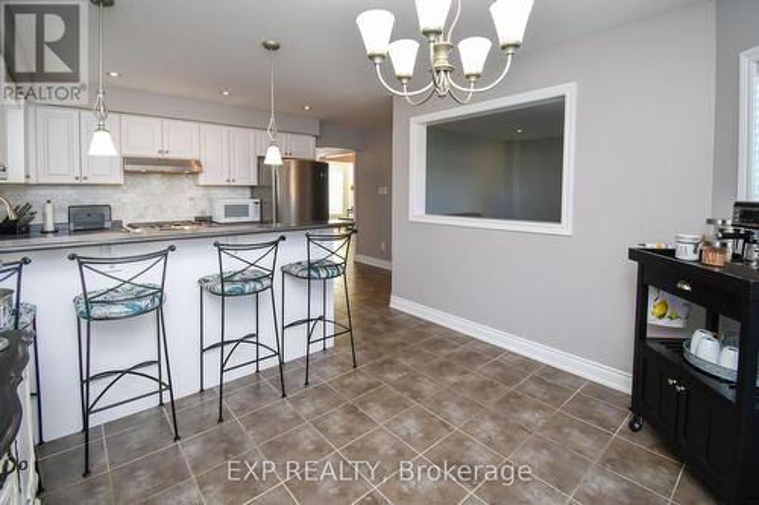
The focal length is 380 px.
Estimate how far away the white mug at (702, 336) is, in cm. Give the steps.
Opposite edges: (690, 352), (713, 333)
Actual size ≈ 13.9 cm
Apparent size = sqrt((713 - 690)^2 + (352 - 333)^2) = 30 px
Distance = focal length * actual size / apparent size = 380 * 13.9 / 30 = 176.1 cm
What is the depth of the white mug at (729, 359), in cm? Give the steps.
Opposite edges: (730, 345), (730, 369)
Actual size ≈ 10.3 cm
Apparent size = 369 - 345 = 24 px
Distance = focal length * actual size / apparent size = 380 * 10.3 / 24 = 163.1 cm
